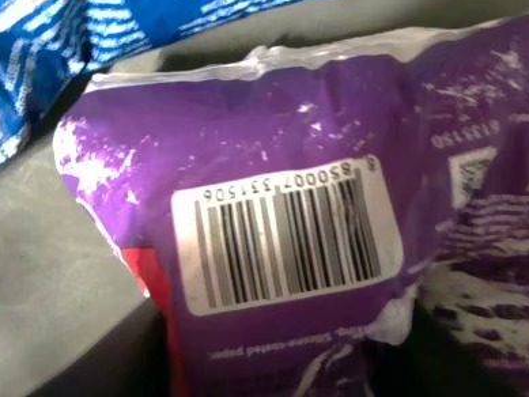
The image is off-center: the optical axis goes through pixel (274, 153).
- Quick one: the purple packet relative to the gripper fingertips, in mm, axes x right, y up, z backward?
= [29, 32, 26]
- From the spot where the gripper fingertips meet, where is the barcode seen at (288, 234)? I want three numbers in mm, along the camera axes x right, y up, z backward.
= [3, 22, 31]
